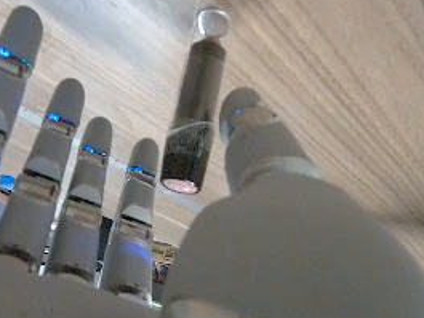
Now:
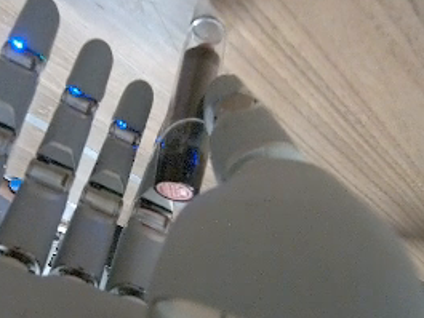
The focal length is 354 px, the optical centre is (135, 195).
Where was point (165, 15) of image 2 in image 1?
[179, 12]
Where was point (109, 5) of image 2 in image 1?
[122, 3]
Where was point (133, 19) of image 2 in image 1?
[146, 17]
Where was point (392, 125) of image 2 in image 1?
[394, 115]
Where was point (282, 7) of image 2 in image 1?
[297, 4]
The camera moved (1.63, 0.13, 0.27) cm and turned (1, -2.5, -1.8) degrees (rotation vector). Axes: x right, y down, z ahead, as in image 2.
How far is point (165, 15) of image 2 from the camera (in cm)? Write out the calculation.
Match in image 1: (179, 12)
Lens distortion: small, but non-square pixels can throw off triangulation
Depth ≈ 16.2 cm
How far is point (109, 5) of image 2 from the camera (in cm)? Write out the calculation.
Match in image 1: (122, 3)
Lens distortion: small, but non-square pixels can throw off triangulation
Depth ≈ 16.7 cm
